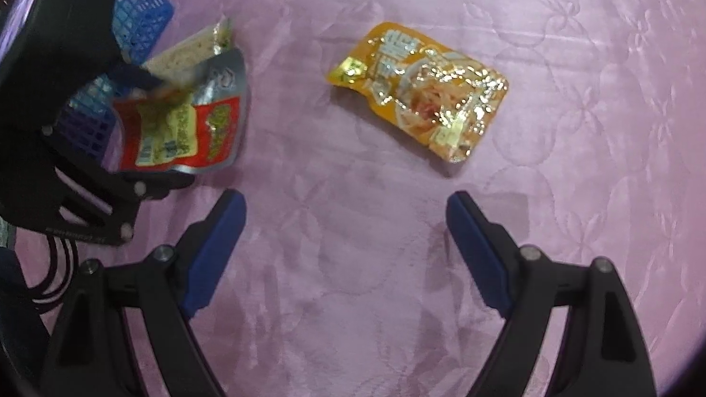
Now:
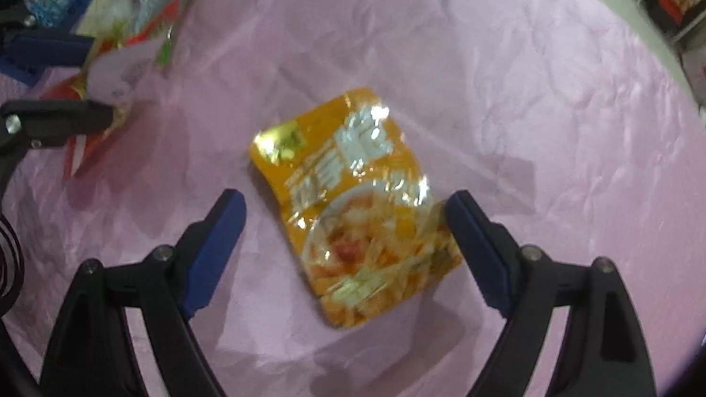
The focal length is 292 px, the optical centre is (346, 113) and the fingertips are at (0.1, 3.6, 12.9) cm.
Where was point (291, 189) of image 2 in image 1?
[369, 88]
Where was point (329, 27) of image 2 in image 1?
[341, 6]
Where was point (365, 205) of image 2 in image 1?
[422, 75]
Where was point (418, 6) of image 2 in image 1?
out of view
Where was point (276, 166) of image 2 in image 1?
[353, 82]
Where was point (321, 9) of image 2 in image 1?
out of view
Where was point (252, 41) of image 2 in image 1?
[292, 36]
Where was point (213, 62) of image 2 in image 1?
[271, 60]
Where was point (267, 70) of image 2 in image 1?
[313, 44]
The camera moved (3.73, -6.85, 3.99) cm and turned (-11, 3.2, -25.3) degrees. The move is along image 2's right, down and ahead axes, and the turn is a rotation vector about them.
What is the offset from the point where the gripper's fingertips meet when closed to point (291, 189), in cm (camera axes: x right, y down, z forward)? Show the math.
Match in image 1: (369, 88)
Lens distortion: small
Without the rotation = (369, 88) rotated by (11, -3.2, 25.3) degrees = (375, 41)
Shift in y = 41 - 189 = -148 px
Pixels from centre = 41 - 113 = -72 px
Depth = (focal length · move down - pixels from centre · move ahead) / shift = (292 · (-6.85) - (-72) · 3.99) / (-148) = (-2000.2 - (-287.28)) / (-148) = -1712.92 / (-148) = 11.6 cm
Right of the camera = (x - centre x) · depth / focal length = (291 - 346) · 11.6 / 292 = -2.2 cm
Down from the camera = (y - centre y) · depth / focal length = (189 - 113) · 11.6 / 292 = 3.0 cm
From the fingertips = (right, down, depth) - fingertips = (-2.2, 3.0, 11.6) - (0.1, 3.6, 12.9) = (-2.3, -0.6, -1.3) cm
Would closing now pinch that exact spot? maybe
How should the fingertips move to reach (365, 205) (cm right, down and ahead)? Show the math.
Match in image 1: (422, 75)
Lens distortion: small
Without the rotation = (422, 75) rotated by (11, -3.2, 25.3) degrees = (429, 53)
Shift in y = 53 - 205 = -152 px
Pixels from centre = 53 - 113 = -60 px
Depth = (focal length · move down - pixels from centre · move ahead) / shift = (292 · (-6.85) - (-60) · 3.99) / (-152) = (-2000.2 - (-239.4)) / (-152) = -1760.8 / (-152) = 11.6 cm
Right of the camera ≈ 0.8 cm
Down from the camera ≈ 3.8 cm
From the fingertips = (right, down, depth) - fingertips = (0.8, 3.8, 11.6) - (0.1, 3.6, 12.9) = (0.7, 0.2, -1.3) cm
Would closing now pinch that exact spot? yes
